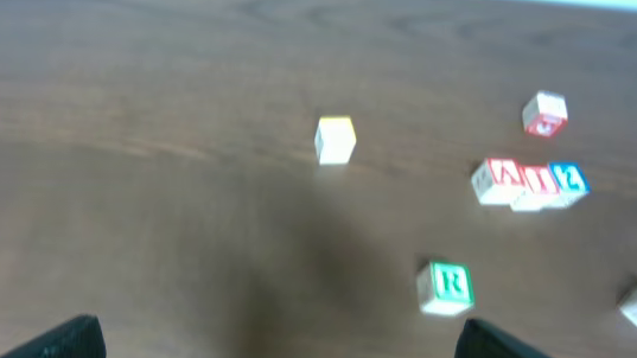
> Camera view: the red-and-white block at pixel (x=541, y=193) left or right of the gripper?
Right
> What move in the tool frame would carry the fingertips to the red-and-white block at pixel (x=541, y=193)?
Right 23.6 cm, down 7.2 cm, forward 24.0 cm
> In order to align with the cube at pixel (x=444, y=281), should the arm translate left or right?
Right
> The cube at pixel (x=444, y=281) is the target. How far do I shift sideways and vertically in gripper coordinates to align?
Right 12.5 cm, down 10.7 cm
